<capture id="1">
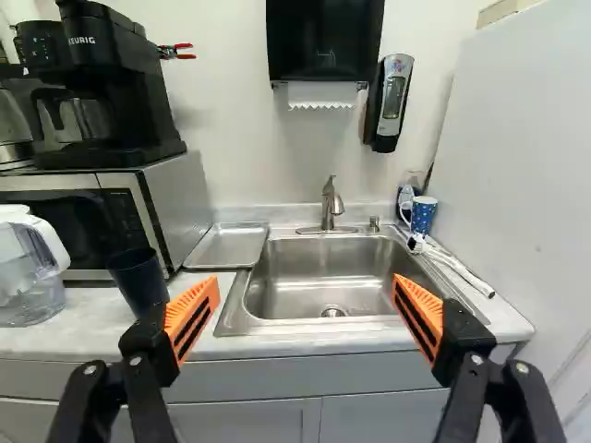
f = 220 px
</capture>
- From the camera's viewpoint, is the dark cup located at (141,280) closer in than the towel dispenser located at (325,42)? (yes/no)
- yes
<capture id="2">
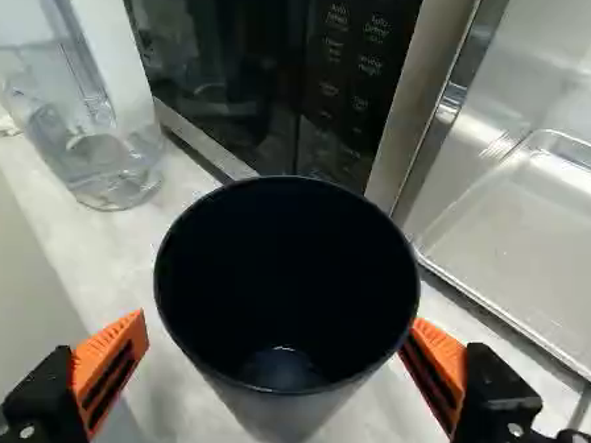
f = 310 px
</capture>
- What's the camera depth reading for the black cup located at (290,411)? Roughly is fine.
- 101 millimeters or so.
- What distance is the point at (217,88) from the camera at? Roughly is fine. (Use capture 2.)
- 273 millimeters.
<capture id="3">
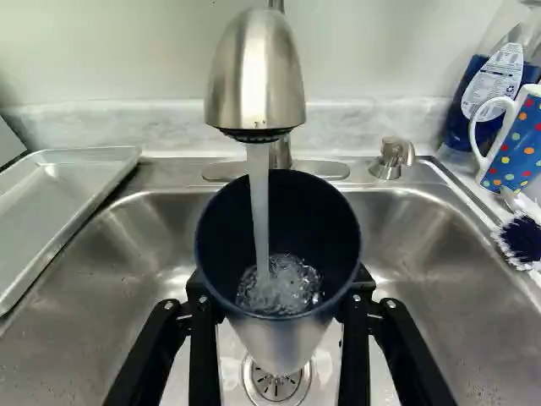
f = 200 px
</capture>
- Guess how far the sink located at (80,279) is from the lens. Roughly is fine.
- That's 243 millimeters.
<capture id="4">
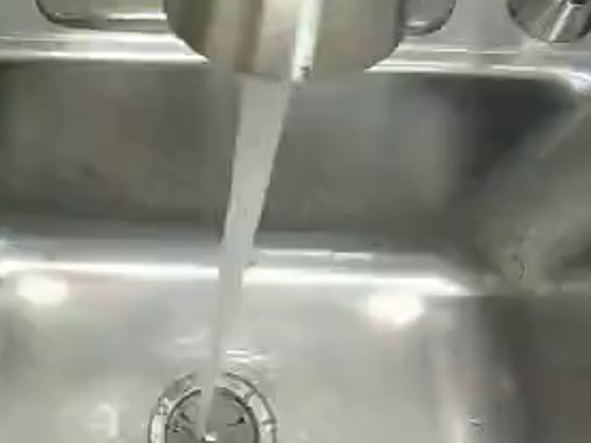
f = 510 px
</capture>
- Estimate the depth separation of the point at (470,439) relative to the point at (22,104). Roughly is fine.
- Something like 104 millimeters.
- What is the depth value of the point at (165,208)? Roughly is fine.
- It's 408 millimeters away.
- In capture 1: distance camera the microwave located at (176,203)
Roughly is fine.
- 585 millimeters.
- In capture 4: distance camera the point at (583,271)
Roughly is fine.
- Close to 377 millimeters.
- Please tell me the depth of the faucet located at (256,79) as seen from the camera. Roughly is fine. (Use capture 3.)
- About 87 millimeters from the camera.
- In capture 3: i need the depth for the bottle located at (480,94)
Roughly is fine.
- That's 270 millimeters.
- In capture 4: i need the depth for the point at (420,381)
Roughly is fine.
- Approximately 444 millimeters.
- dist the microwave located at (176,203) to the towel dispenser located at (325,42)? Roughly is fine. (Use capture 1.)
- Close to 549 millimeters.
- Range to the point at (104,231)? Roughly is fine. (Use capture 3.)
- About 275 millimeters from the camera.
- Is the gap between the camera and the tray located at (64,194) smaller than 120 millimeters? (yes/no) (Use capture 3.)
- no
